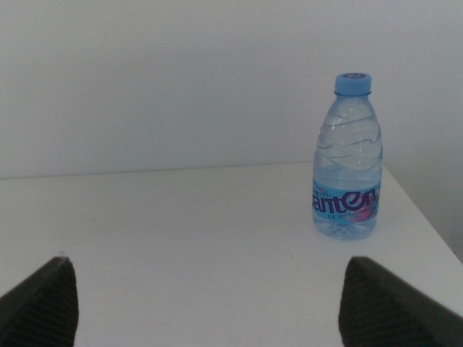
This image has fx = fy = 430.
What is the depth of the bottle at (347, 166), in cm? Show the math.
True size ~ 16.6 cm
Edge pixels: (345, 239), (351, 73)
Apparent size = sqrt((351 - 345)**2 + (239 - 73)**2) = 166 px
Distance from the camera = focal length * true size / apparent size = 430 * 16.6 / 166 = 43.0 cm
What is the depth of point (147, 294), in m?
0.399
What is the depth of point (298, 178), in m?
0.590
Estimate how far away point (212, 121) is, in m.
0.609
